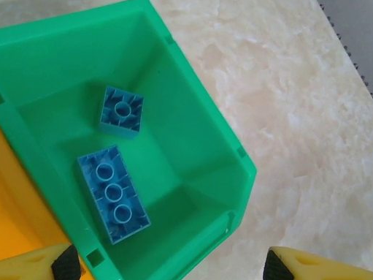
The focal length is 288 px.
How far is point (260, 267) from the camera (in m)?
0.269
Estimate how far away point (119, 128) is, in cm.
22.1
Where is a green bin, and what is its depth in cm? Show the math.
Location: (160, 42)
Edges: (49, 18), (197, 264)
Size in the image = √((197 − 49)² + (264 − 18)²) = 287 px
Real size ≈ 18.4 cm
Distance from the camera = focal length × real size / size in the image = 288 × 18.4 / 287 = 18.5 cm
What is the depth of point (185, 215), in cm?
24.8
